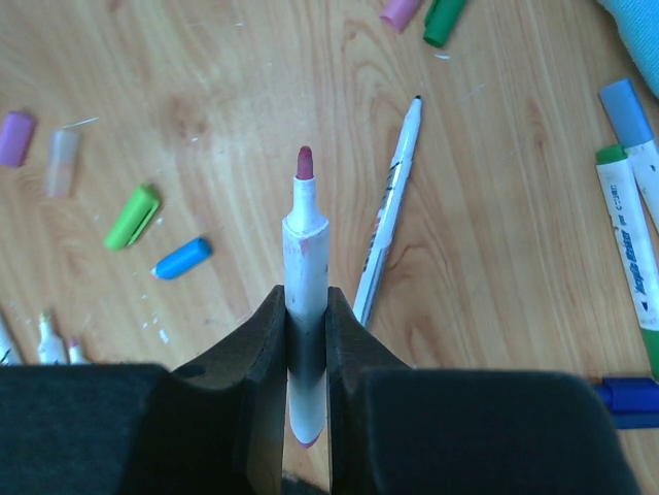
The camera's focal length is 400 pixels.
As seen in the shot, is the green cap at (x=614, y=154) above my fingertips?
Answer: yes
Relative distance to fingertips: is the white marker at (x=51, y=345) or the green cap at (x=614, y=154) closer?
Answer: the green cap
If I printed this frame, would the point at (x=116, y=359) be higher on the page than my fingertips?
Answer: no
